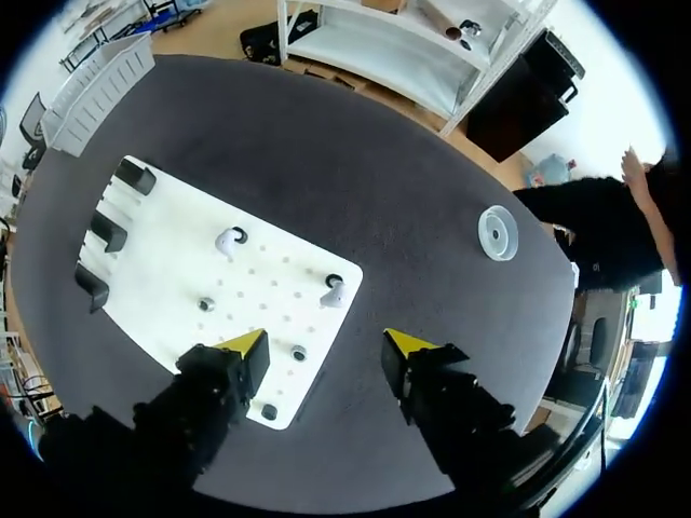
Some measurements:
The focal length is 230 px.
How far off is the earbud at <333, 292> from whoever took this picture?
The earbud at <333, 292> sits about 140 millimeters away.
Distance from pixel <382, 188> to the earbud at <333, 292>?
Close to 112 millimeters.
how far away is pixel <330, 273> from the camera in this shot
Pixel <330, 273> sits about 175 millimeters away.
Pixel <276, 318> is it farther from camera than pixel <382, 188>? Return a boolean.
false
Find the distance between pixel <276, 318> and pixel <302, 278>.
That's roughly 37 millimeters.
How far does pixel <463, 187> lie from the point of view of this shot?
It's 212 millimeters away.
